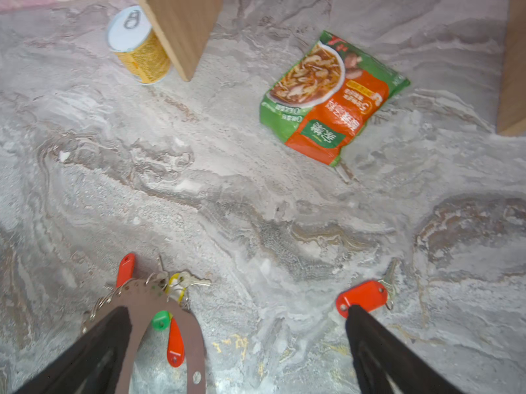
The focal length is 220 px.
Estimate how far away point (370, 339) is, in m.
0.08
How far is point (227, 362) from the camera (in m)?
0.23
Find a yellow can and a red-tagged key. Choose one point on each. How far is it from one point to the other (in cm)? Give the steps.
Yellow can: at (133, 43), depth ~ 29.6 cm
Red-tagged key: at (368, 296), depth ~ 21.5 cm
Offset in the image plane ~ 38.6 cm
Depth offset = 29.6 - 21.5 = 8.1 cm
Distance = sqrt(offset in the image plane**2 + depth offset**2) = sqrt(38.6**2 + 8.1**2) = 39.4 cm
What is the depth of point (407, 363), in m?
0.06
